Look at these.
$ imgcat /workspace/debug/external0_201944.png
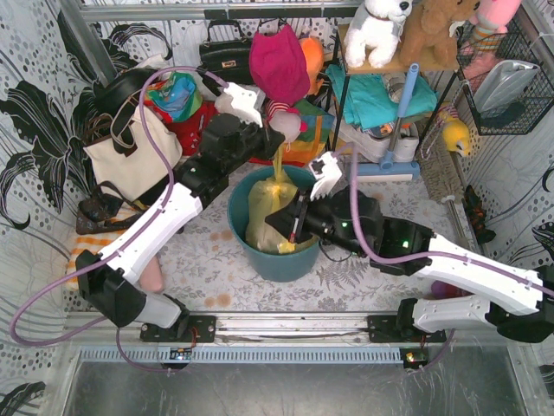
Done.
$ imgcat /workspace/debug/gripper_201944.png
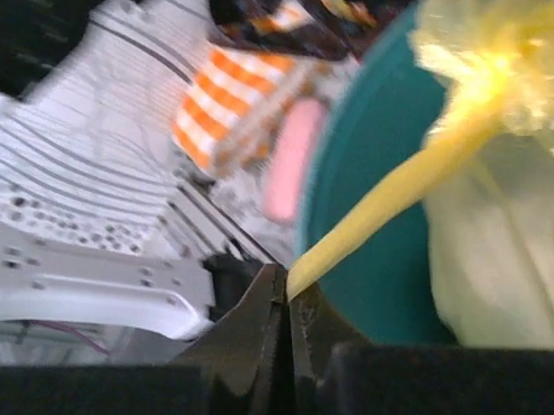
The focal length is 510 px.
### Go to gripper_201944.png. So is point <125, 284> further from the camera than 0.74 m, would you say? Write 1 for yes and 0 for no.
0

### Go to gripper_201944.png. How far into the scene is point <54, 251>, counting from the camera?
roughly 0.380 m

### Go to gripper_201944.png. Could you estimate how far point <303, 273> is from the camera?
roughly 0.123 m

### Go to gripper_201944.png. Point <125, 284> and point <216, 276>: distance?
roughly 0.094 m

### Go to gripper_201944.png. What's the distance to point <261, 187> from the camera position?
roughly 0.696 m

